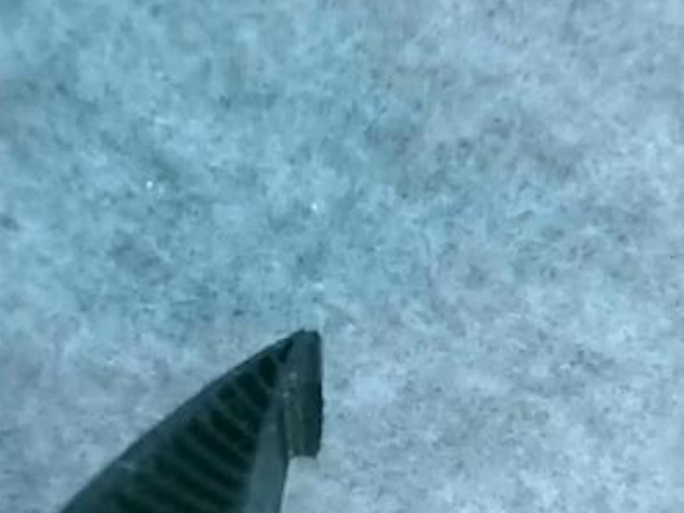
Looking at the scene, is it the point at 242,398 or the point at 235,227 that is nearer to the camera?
the point at 242,398

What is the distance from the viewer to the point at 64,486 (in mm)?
134

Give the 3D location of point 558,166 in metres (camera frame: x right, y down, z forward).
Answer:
(0.036, -0.015, 0.129)

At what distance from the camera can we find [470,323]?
0.132 meters

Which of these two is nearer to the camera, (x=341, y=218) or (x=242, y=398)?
(x=242, y=398)

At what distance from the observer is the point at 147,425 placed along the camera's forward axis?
0.438ft

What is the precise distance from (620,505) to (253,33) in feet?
0.337

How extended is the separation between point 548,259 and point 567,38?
0.037 m

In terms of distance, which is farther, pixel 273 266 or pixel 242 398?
pixel 273 266

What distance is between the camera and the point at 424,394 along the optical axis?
133mm

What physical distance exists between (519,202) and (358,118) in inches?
1.20

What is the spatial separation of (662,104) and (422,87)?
0.134 feet

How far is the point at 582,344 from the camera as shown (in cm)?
13.3

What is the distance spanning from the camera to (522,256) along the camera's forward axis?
131 mm

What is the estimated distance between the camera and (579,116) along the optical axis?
0.127 m

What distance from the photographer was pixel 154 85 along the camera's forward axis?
12.5 centimetres

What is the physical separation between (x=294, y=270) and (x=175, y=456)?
4.3 cm

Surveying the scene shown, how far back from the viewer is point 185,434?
3.84 inches

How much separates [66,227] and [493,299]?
0.071 meters

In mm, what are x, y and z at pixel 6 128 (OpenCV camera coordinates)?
(-53, -20, 125)

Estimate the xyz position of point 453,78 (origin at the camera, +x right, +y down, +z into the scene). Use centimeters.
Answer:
(1.8, -2.9, 12.6)
